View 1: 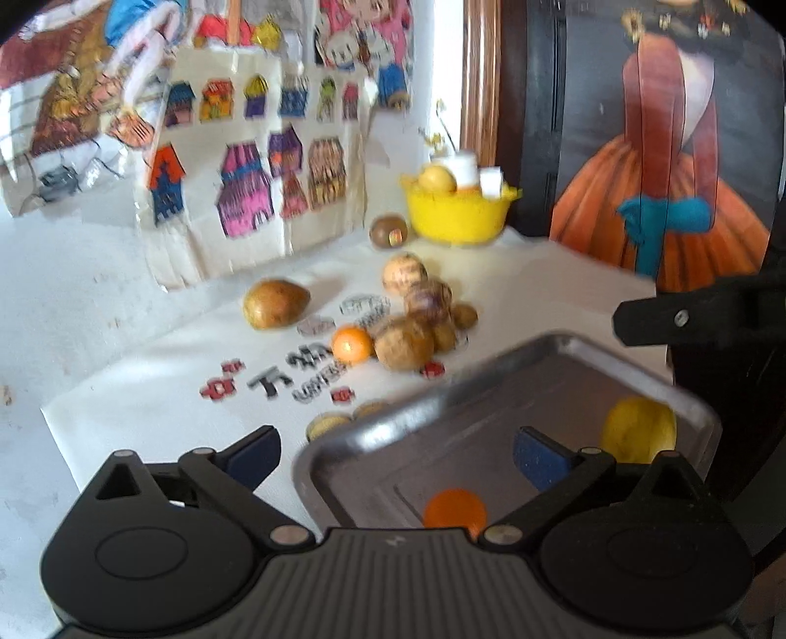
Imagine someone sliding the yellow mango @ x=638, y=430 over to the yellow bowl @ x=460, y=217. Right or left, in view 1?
left
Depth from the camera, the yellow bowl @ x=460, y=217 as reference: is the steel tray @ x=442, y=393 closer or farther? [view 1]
closer
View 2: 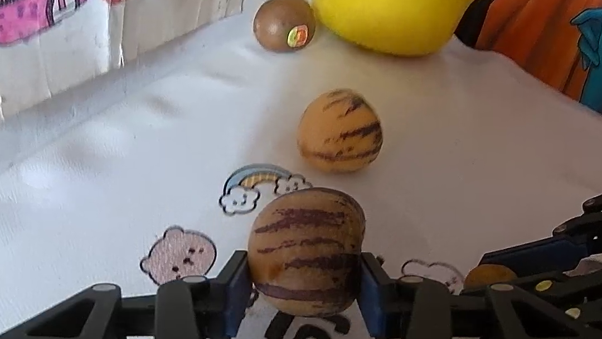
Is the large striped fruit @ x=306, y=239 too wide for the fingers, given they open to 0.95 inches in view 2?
yep
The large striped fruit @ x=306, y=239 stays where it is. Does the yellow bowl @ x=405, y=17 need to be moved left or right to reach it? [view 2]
left
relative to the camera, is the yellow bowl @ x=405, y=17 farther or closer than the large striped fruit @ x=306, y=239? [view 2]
farther
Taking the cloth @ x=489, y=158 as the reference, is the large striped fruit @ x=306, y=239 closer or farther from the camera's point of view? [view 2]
closer
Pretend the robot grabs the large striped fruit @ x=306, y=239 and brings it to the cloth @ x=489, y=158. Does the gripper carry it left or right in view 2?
right
